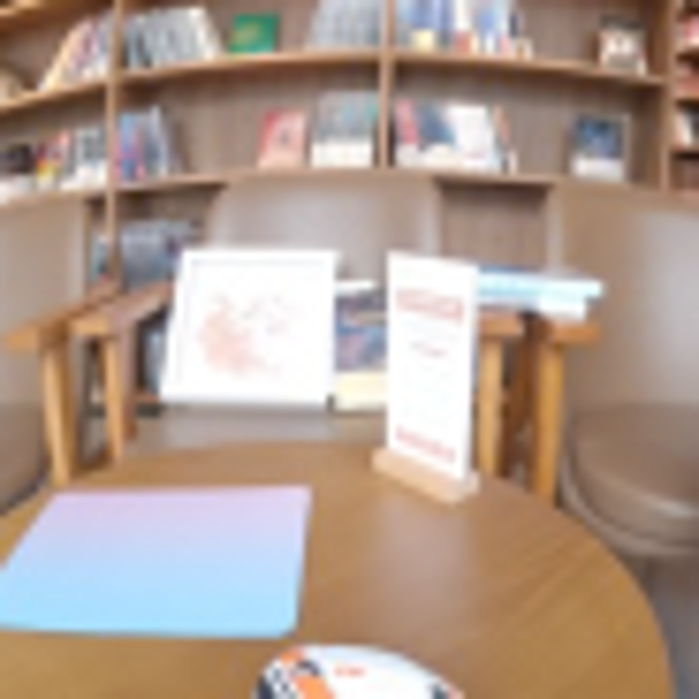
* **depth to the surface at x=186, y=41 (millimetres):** 1899
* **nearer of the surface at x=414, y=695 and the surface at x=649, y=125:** surface at x=414, y=695
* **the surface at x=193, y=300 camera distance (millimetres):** 1177
